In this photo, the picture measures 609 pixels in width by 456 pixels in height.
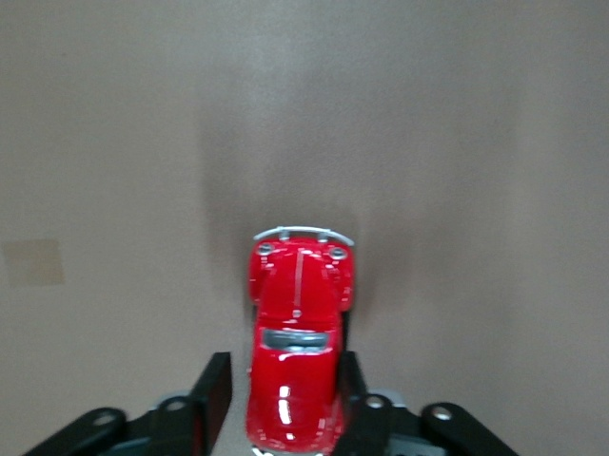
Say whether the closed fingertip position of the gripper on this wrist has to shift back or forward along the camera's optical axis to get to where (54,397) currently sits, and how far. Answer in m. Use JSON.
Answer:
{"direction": "forward", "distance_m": 0.026}

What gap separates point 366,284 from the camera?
0.174 metres

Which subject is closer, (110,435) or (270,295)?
(110,435)

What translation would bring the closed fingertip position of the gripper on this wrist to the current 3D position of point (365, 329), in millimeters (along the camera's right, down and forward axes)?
(38, -16, 13)

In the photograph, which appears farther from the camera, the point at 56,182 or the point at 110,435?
the point at 56,182

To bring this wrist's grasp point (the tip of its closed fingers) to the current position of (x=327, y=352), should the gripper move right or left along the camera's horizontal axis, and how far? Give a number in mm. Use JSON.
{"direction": "right", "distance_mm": 18}

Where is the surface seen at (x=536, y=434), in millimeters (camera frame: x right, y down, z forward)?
(113, 100, 180)

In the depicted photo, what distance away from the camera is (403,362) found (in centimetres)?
17.8

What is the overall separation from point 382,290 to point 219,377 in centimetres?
8.1

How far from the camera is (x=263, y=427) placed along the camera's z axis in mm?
143

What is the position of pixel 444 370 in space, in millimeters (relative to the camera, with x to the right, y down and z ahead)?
(67, 67, 178)

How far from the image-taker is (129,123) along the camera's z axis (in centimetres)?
16.9

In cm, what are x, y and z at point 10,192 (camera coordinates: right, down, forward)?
(-14.3, -1.9, 17.6)

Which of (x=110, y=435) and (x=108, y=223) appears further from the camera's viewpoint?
(x=108, y=223)

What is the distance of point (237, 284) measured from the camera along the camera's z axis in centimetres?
17.7

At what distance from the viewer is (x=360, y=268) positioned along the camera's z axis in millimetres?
173

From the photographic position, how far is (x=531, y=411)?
0.586 feet

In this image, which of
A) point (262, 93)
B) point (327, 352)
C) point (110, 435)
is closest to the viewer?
point (110, 435)

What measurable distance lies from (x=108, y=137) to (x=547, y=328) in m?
0.225

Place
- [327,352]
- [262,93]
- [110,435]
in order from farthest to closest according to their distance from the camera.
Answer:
[262,93]
[327,352]
[110,435]

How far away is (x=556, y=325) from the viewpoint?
0.172m

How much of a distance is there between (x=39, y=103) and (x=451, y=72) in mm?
187

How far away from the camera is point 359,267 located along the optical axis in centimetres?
17.3

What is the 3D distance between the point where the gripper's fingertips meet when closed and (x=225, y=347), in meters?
0.035

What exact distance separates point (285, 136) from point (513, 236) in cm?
11.3

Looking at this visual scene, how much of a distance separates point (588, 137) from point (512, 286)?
0.240 ft

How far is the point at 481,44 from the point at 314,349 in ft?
0.477
